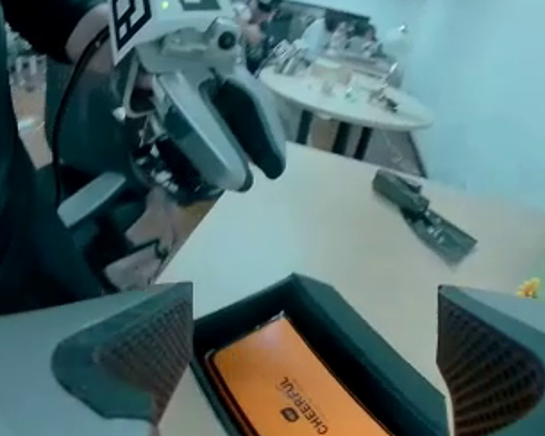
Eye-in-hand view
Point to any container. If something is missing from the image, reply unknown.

(372,347)

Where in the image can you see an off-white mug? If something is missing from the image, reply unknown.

unknown

